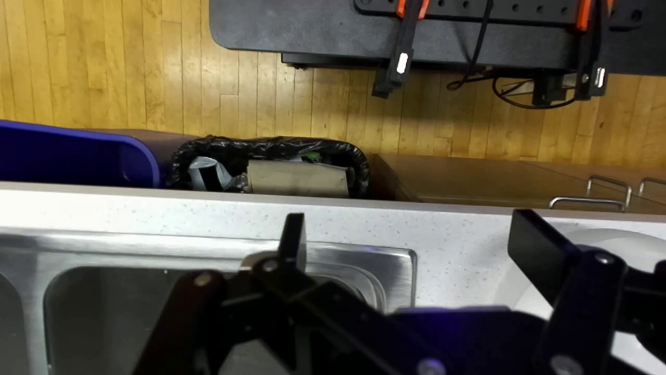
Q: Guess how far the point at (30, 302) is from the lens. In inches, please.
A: About 16.2 in from the camera.
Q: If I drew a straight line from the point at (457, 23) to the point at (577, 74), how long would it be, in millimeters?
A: approx 134 mm
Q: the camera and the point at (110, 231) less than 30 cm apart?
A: no
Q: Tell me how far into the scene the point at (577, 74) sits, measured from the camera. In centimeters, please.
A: The camera is 39.1 cm from the point at (577, 74).
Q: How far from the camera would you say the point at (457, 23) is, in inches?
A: The depth is 15.5 in.
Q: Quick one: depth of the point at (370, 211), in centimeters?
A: Around 39.8 cm.
